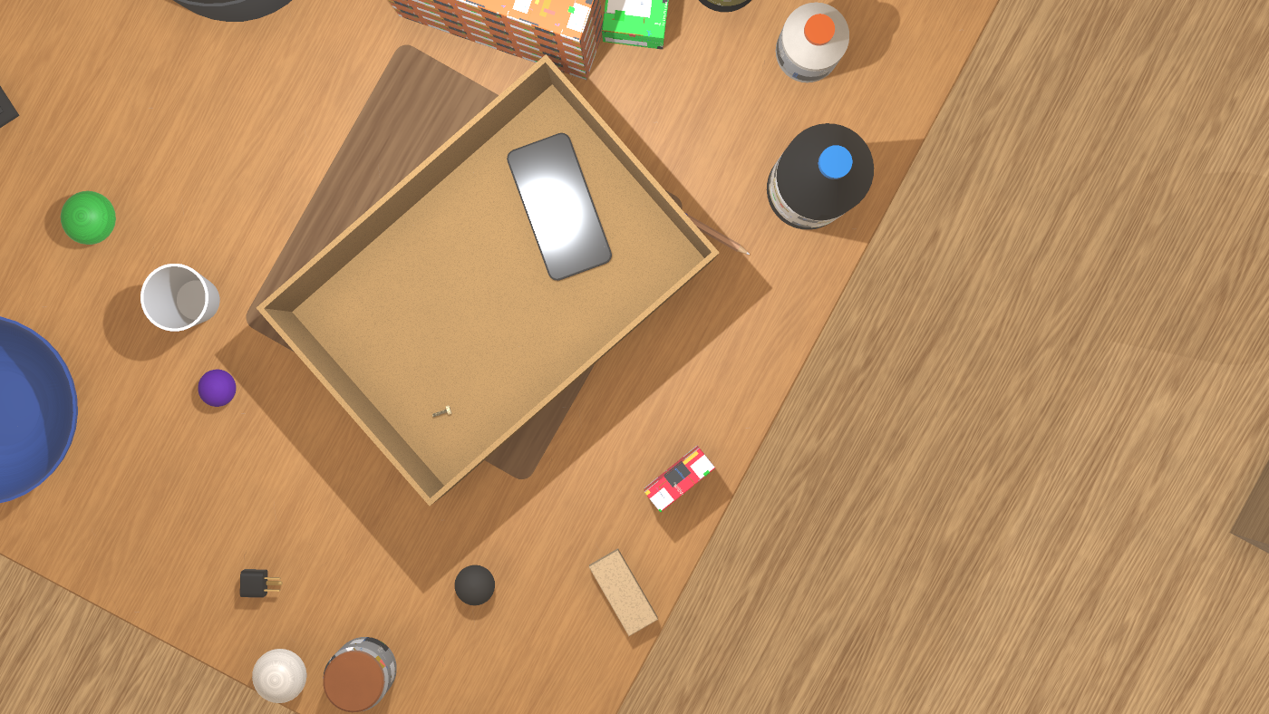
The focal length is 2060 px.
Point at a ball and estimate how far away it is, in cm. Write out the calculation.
Location: (279, 675)
Opposite edges: (252, 675), (305, 675)
Span in the image = 305 - 252 = 53 px
Actual span ≈ 5.5 cm
Depth = focal length * actual span / span in the image = 2060 * 5.5 / 53 = 213.8 cm
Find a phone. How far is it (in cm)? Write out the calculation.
Location: (559, 207)
Opposite edges: (535, 141), (582, 271)
Span in the image = sqrt((582 - 535)^2 + (271 - 141)^2) = 138 px
Actual span ≈ 14.6 cm
Depth = focal length * actual span / span in the image = 2060 * 14.6 / 138 = 217.9 cm
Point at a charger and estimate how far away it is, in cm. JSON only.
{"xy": [256, 583], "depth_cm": 217.2}
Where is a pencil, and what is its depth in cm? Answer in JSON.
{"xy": [718, 236], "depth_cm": 219.1}
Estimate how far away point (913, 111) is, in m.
2.20
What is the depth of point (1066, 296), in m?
3.12
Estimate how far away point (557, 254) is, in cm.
218.8
